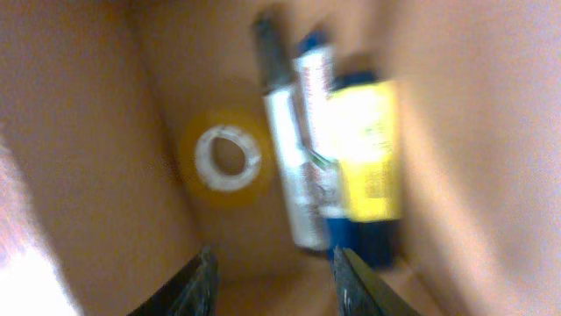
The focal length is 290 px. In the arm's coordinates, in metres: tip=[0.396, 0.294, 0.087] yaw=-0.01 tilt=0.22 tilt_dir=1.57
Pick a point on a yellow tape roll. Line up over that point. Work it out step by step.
Yellow tape roll: at (224, 190)
Spot straight below the gripper: (278, 184)
Offset right in the picture ~ -0.032 m
Offset up in the picture ~ -0.001 m
Picture right, in the arm's axes = (cos(yaw), sin(yaw)) = (cos(-0.01), sin(-0.01)) = (1.000, -0.010)
Picture up, in the arm's axes = (-sin(yaw), cos(yaw)) = (0.010, 1.000)
Move = offset right * picture right + offset up * picture up = -0.032 * (1.000, -0.010) + (-0.001) * (0.010, 1.000) = (-0.032, -0.001) m
Goal = tip + move = (0.396, 0.294) + (-0.032, -0.001) = (0.364, 0.293) m
Length of the move = sqrt((-0.032)**2 + (-0.001)**2) = 0.032 m
Lined up before the move (within 0.02 m)? 0.032 >= 0.02, so no
